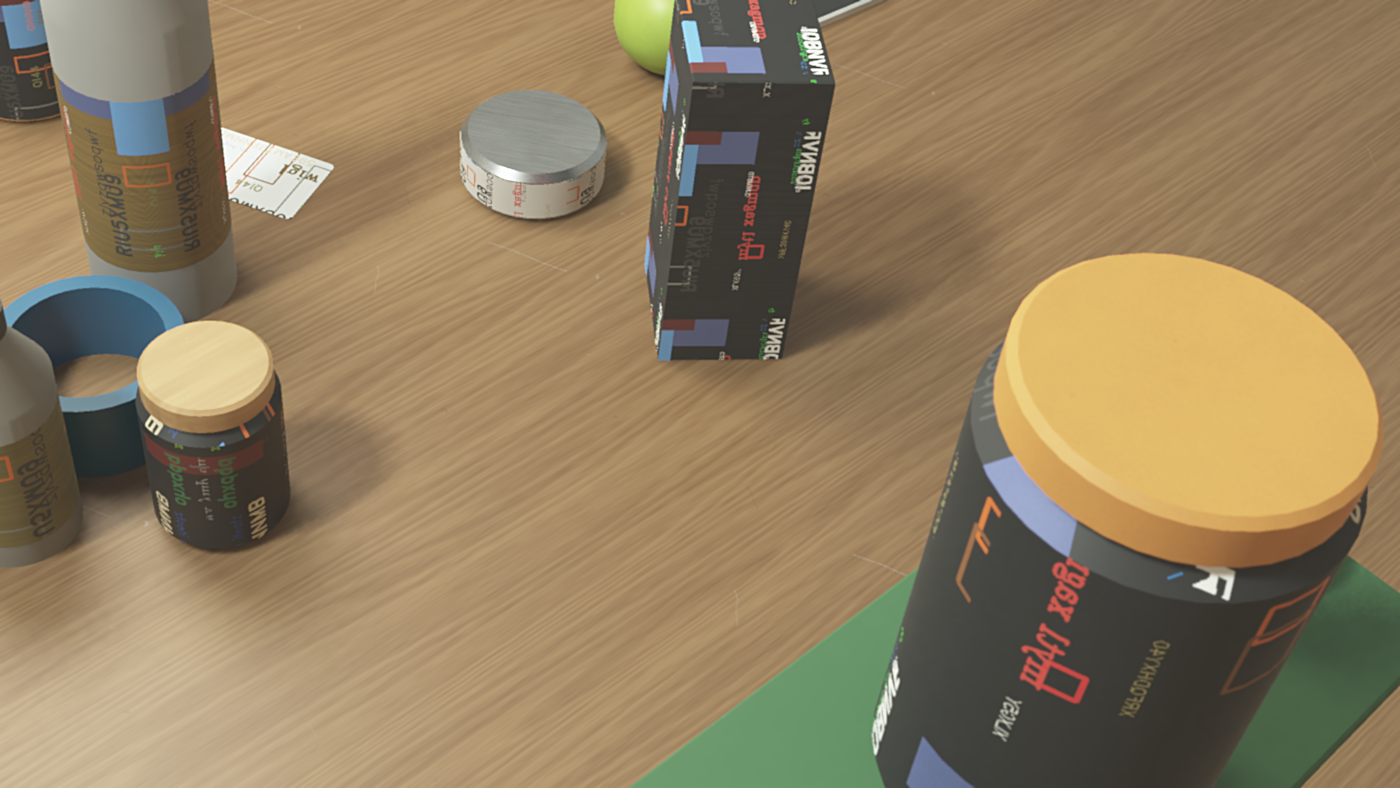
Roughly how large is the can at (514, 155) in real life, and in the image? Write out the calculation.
Physical size: about 8.3 cm
Endpoints: (460, 155), (605, 155)
Apparent size = 605 - 460 = 145 px
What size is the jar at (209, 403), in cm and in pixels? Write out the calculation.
Physical size: about 10.9 cm
Endpoints: (202, 321), (222, 547)
Apparent size = sqrt((222 - 202)^2 + (547 - 321)^2) = 227 px
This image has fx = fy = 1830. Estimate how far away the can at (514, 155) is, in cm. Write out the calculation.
Depth = focal length * physical size / apparent size = 1830 * 8.3 / 145 = 104.8 cm
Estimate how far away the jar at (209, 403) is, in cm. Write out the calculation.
Depth = focal length * physical size / apparent size = 1830 * 10.9 / 227 = 87.9 cm
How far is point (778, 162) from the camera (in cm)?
90.3
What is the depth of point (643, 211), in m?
1.081
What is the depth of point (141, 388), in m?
0.816
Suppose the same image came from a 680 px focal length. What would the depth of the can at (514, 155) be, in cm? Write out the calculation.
Depth = focal length * physical size / apparent size = 680 * 8.3 / 145 = 38.9 cm
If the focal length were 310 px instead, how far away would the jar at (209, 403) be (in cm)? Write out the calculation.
Depth = focal length * physical size / apparent size = 310 * 10.9 / 227 = 14.9 cm
